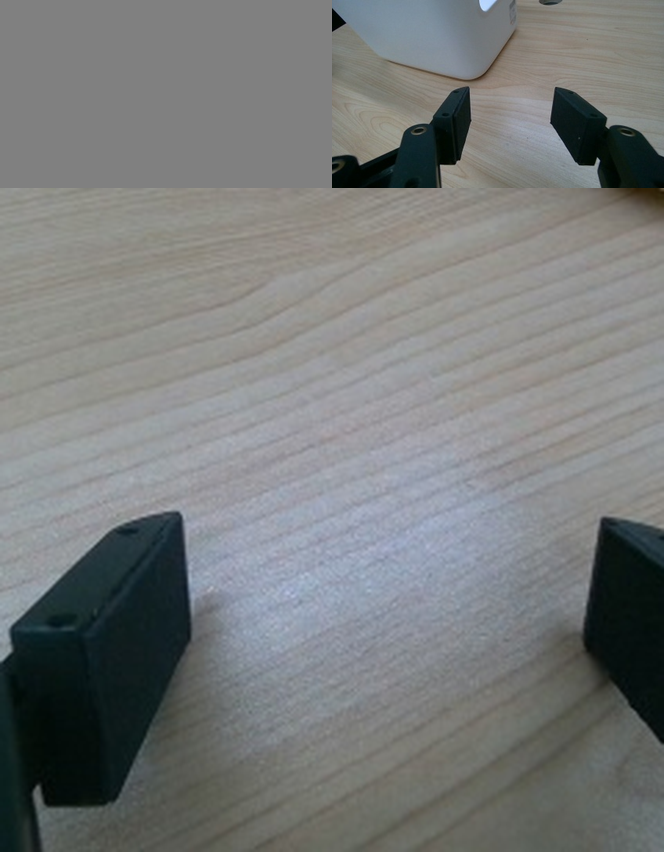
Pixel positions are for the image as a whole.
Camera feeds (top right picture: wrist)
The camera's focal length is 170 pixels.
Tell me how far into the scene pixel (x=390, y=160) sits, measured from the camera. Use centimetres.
6.6
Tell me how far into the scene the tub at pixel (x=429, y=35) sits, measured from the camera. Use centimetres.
19.5
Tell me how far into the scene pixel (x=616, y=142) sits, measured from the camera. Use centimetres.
6.2
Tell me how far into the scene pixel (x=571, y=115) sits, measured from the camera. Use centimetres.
8.3
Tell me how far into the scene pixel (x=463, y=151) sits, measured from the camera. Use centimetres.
18.9
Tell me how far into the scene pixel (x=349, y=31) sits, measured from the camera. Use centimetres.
45.9
